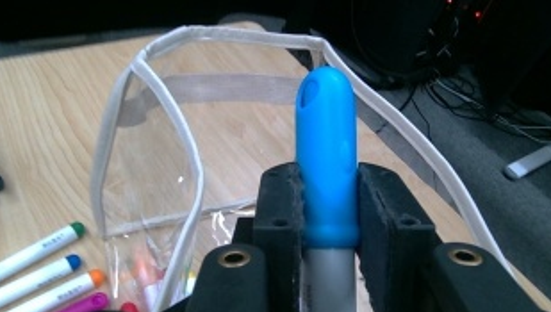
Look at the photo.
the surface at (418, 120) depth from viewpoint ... 1.687m
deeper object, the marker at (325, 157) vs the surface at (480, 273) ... the marker at (325, 157)
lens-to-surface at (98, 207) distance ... 0.329m
